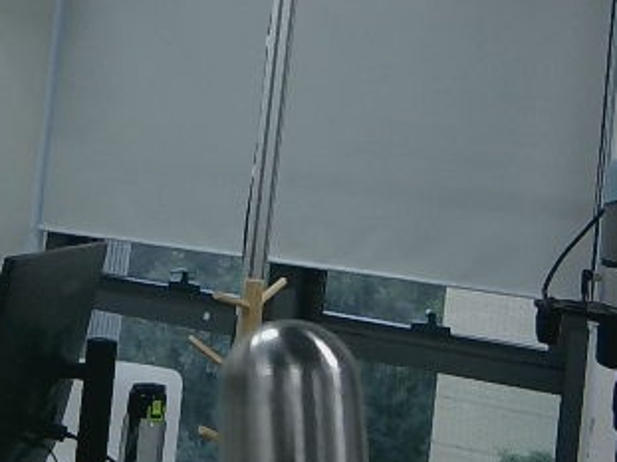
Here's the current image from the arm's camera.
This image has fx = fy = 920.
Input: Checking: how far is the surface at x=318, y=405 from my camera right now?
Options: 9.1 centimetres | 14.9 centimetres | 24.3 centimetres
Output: 14.9 centimetres
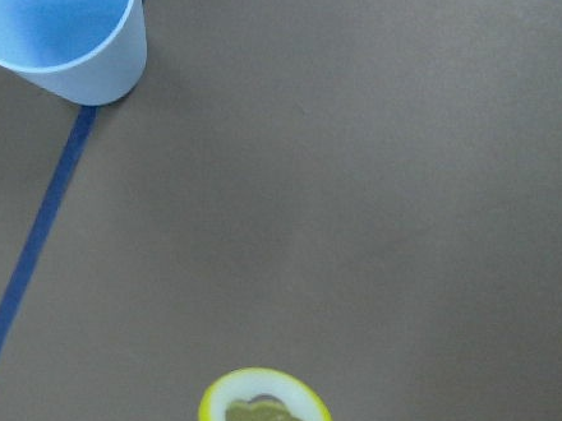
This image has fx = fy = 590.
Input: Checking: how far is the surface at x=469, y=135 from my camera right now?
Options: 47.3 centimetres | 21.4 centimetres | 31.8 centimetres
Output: 31.8 centimetres
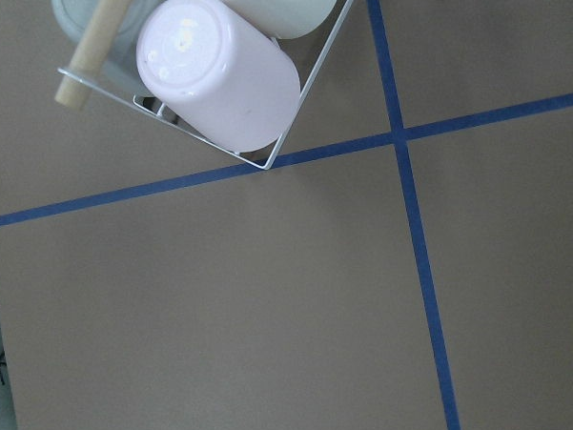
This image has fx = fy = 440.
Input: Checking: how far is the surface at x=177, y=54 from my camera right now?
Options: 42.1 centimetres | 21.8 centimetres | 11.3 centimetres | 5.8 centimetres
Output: 21.8 centimetres
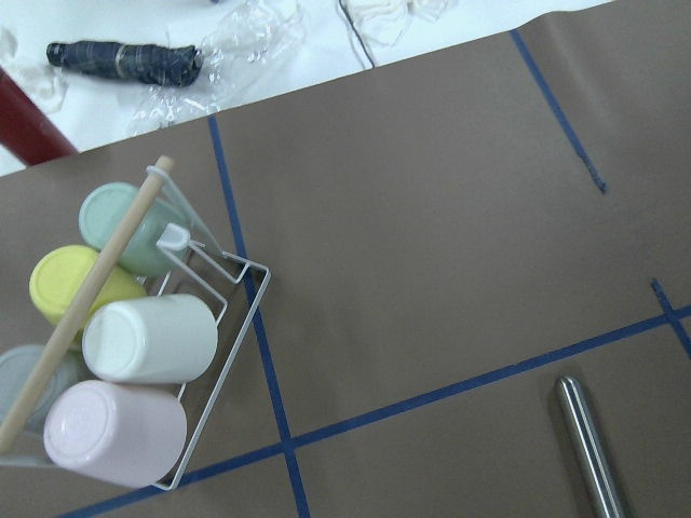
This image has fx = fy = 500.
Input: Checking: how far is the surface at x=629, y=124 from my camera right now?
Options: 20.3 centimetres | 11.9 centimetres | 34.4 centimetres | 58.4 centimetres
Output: 58.4 centimetres
